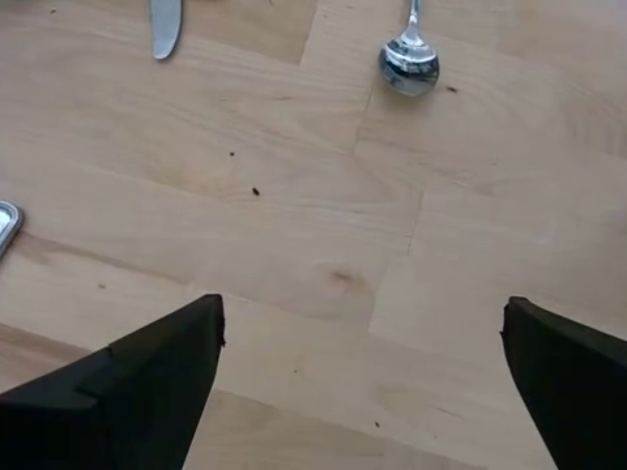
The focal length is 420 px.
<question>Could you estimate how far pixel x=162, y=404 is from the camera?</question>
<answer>about 0.074 m</answer>
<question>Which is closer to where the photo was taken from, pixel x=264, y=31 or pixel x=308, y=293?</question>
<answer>pixel x=308, y=293</answer>
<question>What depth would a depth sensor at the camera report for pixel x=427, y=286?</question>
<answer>about 0.223 m</answer>
